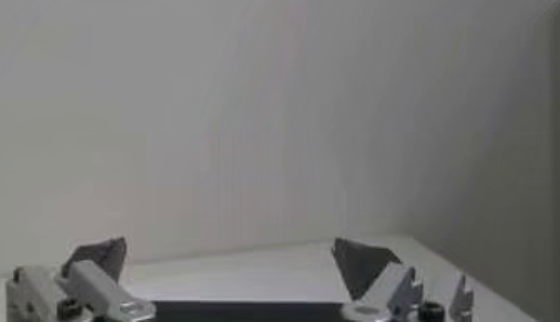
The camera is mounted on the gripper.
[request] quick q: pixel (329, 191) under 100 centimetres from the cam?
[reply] Yes.
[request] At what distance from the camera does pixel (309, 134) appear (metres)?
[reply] About 0.708 metres.
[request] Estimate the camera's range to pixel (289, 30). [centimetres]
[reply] About 68.6 centimetres.
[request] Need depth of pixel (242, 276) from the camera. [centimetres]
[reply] About 60.7 centimetres.
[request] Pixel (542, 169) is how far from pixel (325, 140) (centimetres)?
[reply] About 29.9 centimetres.
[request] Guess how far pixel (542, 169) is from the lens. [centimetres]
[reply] About 78.1 centimetres.
